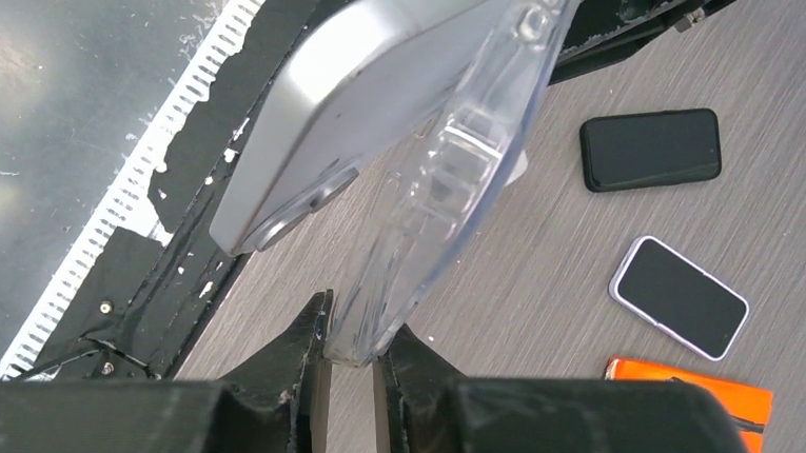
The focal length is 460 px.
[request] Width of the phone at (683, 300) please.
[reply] I'd estimate 0.078 m.
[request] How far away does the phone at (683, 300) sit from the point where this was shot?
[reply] Roughly 0.474 m from the viewpoint.
